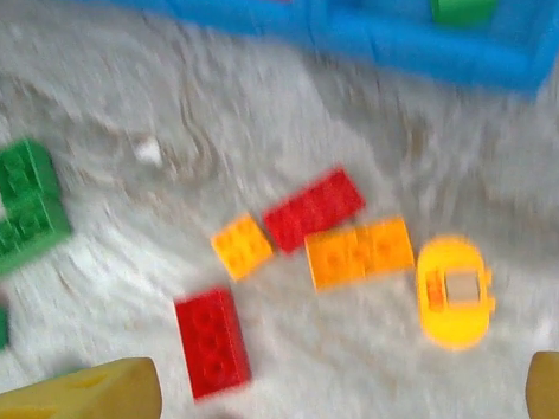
> Is the red lego @ (333,199) positioned on the right or on the left of the green lego @ (23,167), as seen in the image?
a: right b: left
a
> If you had to move the green brick @ (36,225) by hand to line it up with the gripper, which sideways direction in the image would you move it?
a: right b: left
a
